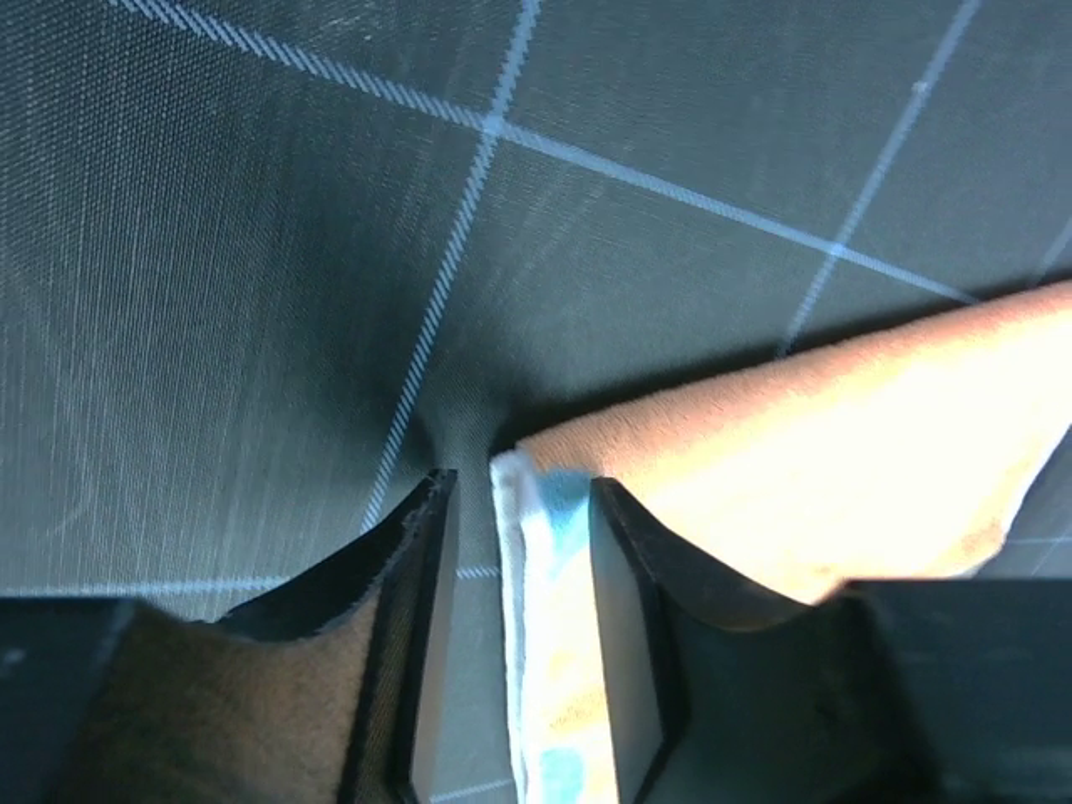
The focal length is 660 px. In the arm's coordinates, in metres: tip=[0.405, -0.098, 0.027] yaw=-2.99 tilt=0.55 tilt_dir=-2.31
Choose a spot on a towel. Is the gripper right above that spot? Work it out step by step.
Towel: pixel (883, 453)
Going straight down, the gripper lands at: (518, 480)
Gap right in the image: about 0.133 m
Gap up in the image: about -0.032 m, ignoring height (the point only appears above the landing spot because of the viewpoint)
Image right, in the arm's axes = (cos(yaw), sin(yaw)) = (cos(-2.99), sin(-2.99)) = (-0.989, -0.151)
Image up, in the arm's axes = (-sin(yaw), cos(yaw)) = (0.151, -0.989)
Move = gap right * image right + gap up * image up = 0.133 * (-0.989, -0.151) + (-0.032) * (0.151, -0.989) = (-0.136, 0.012) m
Goal = tip + move = (0.405, -0.098) + (-0.136, 0.012) = (0.269, -0.086) m
Length of the move = sqrt((-0.136)^2 + 0.012^2) = 0.137 m
Lined up (within 0.02 m)? 0.137 >= 0.02, so no
